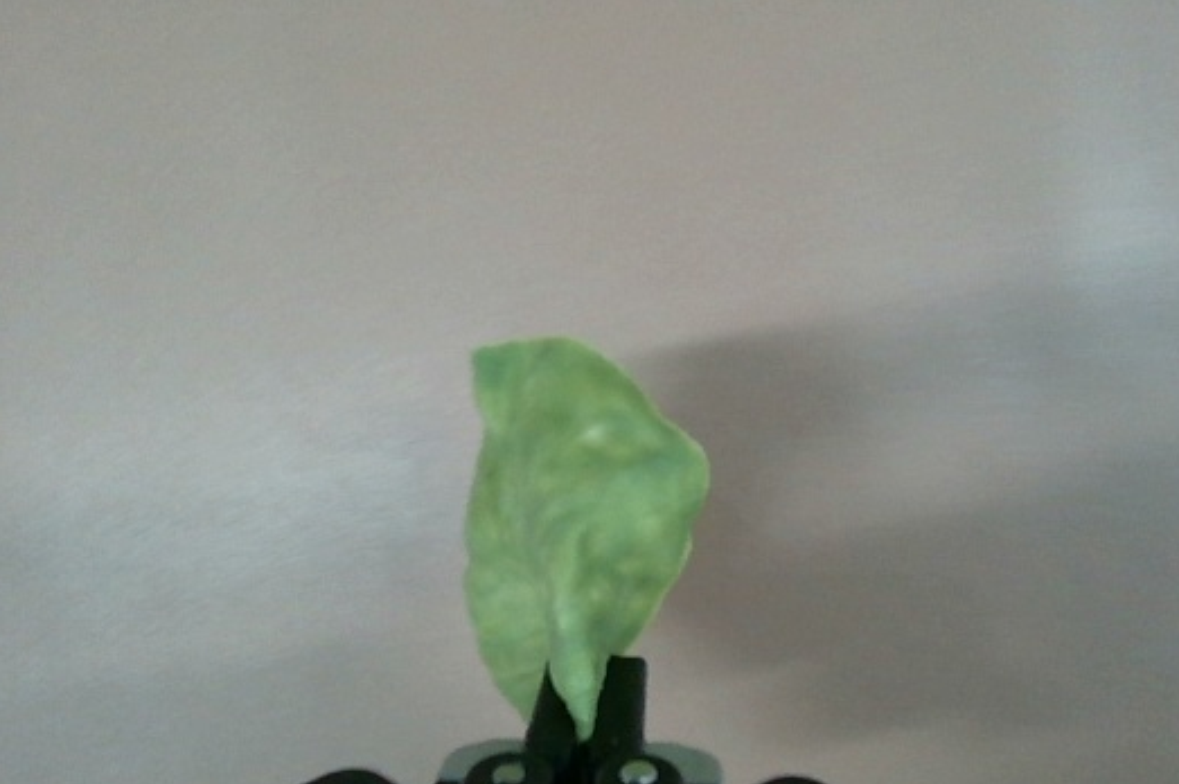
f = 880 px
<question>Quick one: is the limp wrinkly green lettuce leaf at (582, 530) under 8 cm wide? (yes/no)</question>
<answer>yes</answer>
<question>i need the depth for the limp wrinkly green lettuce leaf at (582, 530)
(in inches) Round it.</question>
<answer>roughly 6 in</answer>
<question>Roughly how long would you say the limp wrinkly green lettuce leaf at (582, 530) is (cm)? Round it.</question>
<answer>roughly 6 cm</answer>
